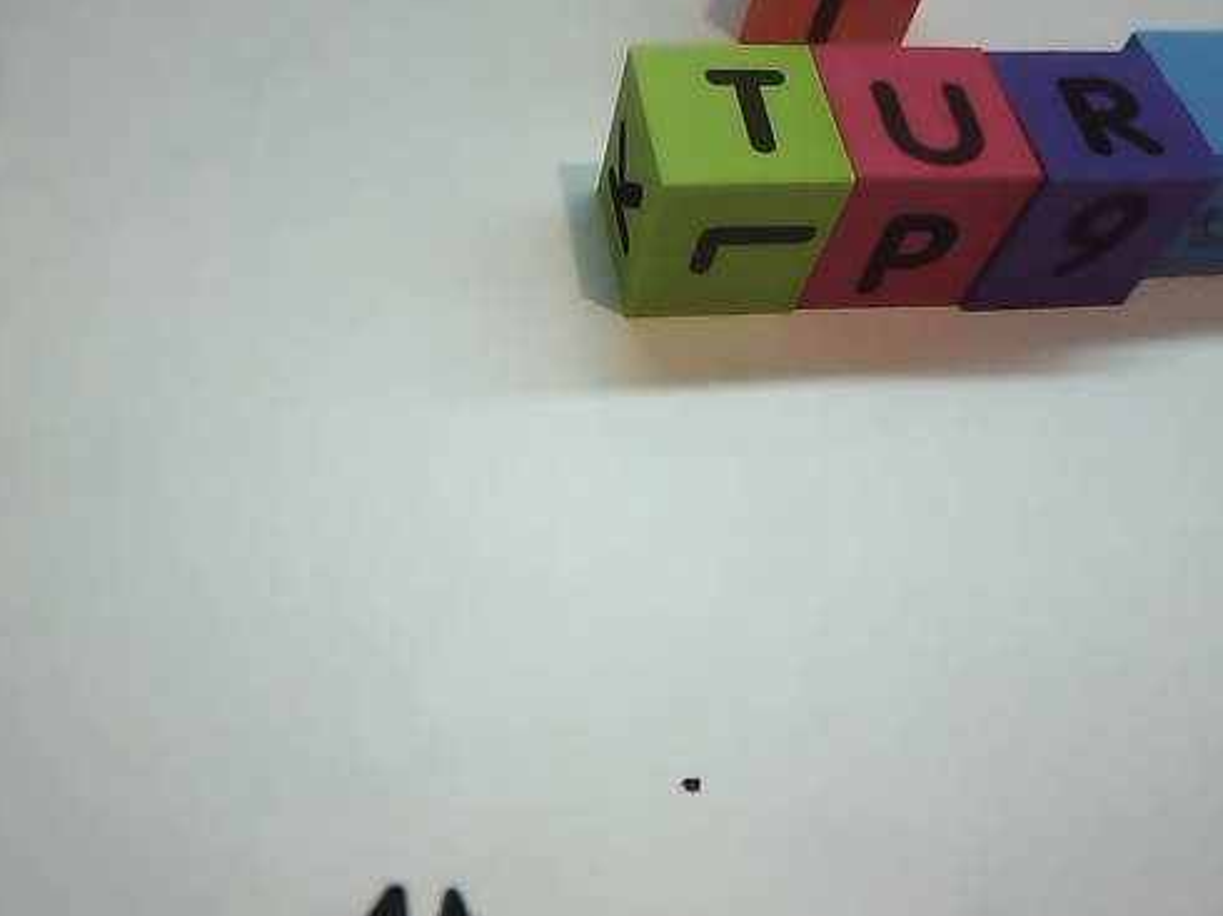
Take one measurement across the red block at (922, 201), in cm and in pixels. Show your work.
Physical size ≈ 6.9 cm
Opposite edges: (919, 306), (927, 49)
Size in pixels = √((927 - 919)² + (306 - 49)²) = 257 px
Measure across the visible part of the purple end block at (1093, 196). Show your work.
Physical size ≈ 6.9 cm
Opposite edges: (1093, 53), (1093, 303)
Size in pixels = 303 - 53 = 250 px
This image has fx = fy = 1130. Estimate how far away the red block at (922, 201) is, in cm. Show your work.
Depth = focal length · physical size / size in pixels = 1130 · 6.9 / 257 = 30.3 cm
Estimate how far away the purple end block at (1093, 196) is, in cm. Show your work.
Depth = focal length · physical size / size in pixels = 1130 · 6.9 / 250 = 31.2 cm
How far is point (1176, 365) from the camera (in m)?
0.328
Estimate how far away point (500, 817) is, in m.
0.240
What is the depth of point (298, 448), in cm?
28.1
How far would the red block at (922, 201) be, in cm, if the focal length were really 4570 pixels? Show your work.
Depth = focal length · physical size / size in pixels = 4570 · 6.9 / 257 = 122.7 cm
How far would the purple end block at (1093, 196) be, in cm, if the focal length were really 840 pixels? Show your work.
Depth = focal length · physical size / size in pixels = 840 · 6.9 / 250 = 23.2 cm
